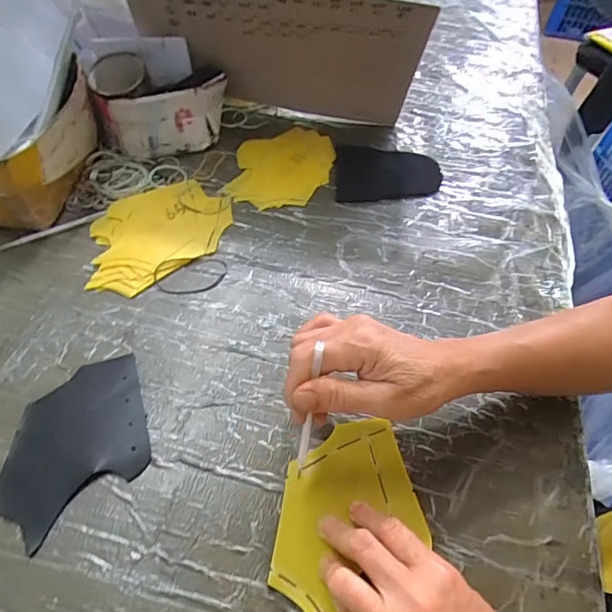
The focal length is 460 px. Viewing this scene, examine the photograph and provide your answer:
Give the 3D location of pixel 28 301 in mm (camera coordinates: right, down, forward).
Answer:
(-256, -4, 421)

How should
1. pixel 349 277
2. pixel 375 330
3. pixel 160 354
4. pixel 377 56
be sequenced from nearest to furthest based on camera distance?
pixel 375 330
pixel 160 354
pixel 349 277
pixel 377 56

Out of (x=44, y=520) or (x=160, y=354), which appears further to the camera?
(x=160, y=354)

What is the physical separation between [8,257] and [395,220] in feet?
1.307

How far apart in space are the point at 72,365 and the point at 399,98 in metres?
0.499

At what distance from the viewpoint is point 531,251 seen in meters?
0.476

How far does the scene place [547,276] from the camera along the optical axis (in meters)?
0.457

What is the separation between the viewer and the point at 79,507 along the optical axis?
324mm

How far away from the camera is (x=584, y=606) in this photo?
0.970ft

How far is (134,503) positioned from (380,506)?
17.7 cm

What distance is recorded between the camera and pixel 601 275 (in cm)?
85.0

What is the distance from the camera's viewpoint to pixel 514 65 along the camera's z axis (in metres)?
0.690

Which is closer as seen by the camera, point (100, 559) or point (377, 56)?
point (100, 559)

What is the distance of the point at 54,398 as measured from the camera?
0.368 m

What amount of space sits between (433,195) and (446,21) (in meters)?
0.429

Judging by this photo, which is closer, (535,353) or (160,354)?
(535,353)

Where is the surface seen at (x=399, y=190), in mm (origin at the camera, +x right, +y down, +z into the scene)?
(109, -133, 527)

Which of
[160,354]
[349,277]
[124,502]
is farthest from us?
[349,277]

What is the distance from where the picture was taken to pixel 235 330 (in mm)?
414

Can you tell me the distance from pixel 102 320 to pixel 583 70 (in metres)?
1.323

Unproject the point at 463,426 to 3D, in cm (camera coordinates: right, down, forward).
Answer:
(12.6, 9.6, 36.5)

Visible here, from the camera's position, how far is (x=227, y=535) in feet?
1.039

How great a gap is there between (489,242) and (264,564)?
36.9 centimetres
